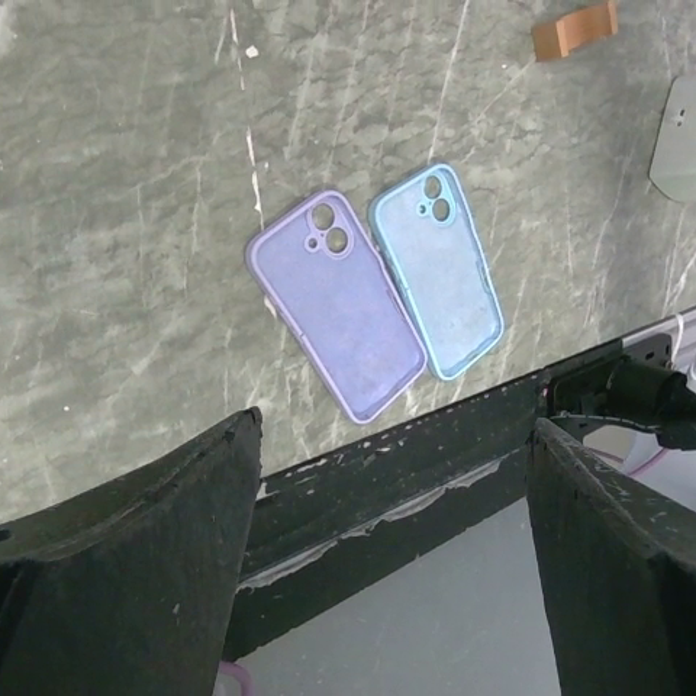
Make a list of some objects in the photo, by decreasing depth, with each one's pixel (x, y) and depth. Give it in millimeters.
1. brown wooden block: [556, 39], 466 mm
2. light blue phone case: [422, 226], 445 mm
3. purple phone case: [344, 309], 417 mm

